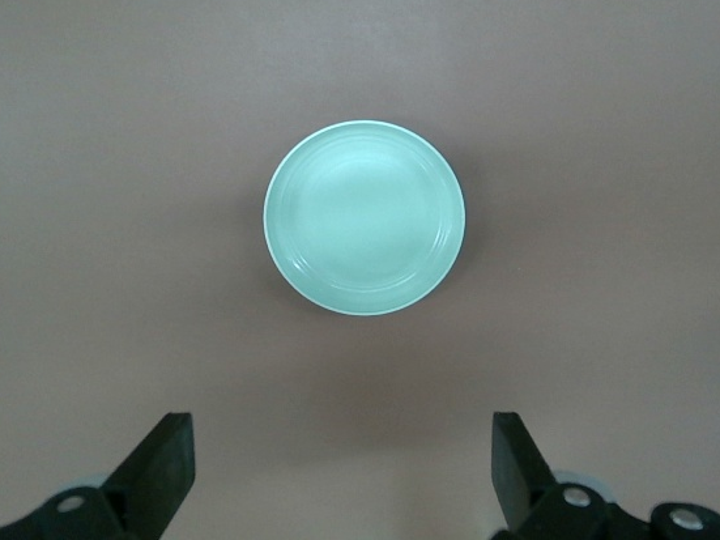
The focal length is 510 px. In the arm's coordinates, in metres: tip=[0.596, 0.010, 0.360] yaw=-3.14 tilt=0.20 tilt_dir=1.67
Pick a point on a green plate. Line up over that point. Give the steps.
Green plate: pixel (365, 217)
Spot straight below the gripper: (358, 191)
Gap right in the picture ≈ 0.006 m
Gap up in the picture ≈ -0.027 m
Picture right, in the arm's axes = (cos(yaw), sin(yaw)) = (cos(-3.14), sin(-3.14)) = (-1.000, -0.002)
Picture up, in the arm's axes = (-sin(yaw), cos(yaw)) = (0.002, -1.000)
Move = gap right × picture right + gap up × picture up = 0.006 × (-1.000, -0.002) + (-0.027) × (0.002, -1.000) = (-0.006, 0.027) m
Target = tip + move = (0.596, 0.010) + (-0.006, 0.027) = (0.590, 0.037) m
Length of the move = √((-0.006)² + 0.027²) = 0.028 m
Lined up to begin with (within 0.02 m)? 0.028 ≥ 0.02, so no
